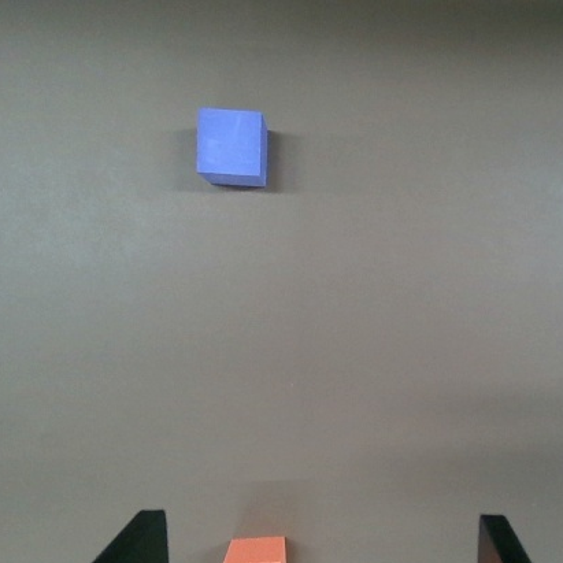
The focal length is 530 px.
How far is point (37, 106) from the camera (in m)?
0.54
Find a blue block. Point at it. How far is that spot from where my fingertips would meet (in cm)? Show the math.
Where the fingertips would meet: pixel (327, 523), depth ≈ 16.4 cm
Blue block: pixel (232, 136), depth ≈ 49.6 cm
Forward = object depth − fingertip depth = 49.6 − 16.4 = 33.2 cm
Right of the fingertips ≈ -11.1 cm
Down from the fingertips ≈ -24.3 cm
Distance = √(forward² + right² + down²) = √(33.2² + (-11.1)² + (-24.3)²) = 42.6 cm
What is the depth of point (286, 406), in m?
0.59
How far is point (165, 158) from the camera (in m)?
0.55
